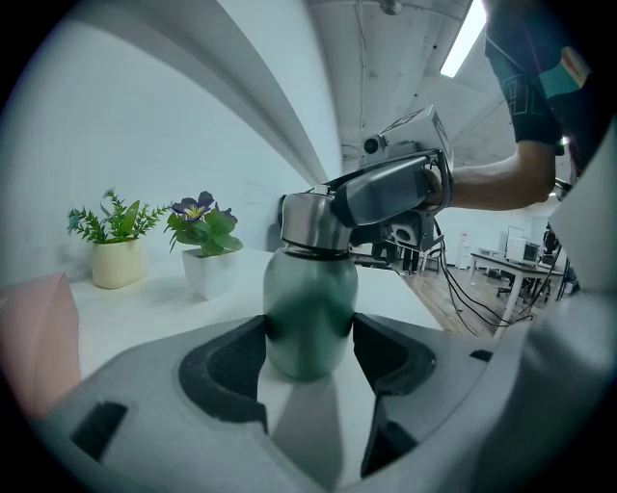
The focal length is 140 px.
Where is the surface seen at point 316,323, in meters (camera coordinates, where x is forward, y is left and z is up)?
(0.072, -0.005, -0.042)

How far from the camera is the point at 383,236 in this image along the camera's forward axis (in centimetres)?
17.5

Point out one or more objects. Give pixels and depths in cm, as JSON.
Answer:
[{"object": "upright matte green travel cup", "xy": [308, 313], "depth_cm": 7.1}]

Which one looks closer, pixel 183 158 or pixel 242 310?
pixel 242 310

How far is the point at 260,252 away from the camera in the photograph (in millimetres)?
508

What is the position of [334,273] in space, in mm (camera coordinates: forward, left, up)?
(72, -14, -15)

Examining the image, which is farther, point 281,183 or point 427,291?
point 427,291

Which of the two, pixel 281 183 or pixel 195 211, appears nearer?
pixel 195 211

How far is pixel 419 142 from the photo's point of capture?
0.305ft

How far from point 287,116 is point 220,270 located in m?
0.857

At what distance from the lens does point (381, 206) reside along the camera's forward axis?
0.069m

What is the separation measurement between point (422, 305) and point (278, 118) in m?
0.997

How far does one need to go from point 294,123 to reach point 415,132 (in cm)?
87.5

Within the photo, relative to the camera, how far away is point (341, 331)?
0.080 metres

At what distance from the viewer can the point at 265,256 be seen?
0.466m

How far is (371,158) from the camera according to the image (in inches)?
5.79

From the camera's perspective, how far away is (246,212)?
644 mm

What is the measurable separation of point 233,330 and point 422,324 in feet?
0.753
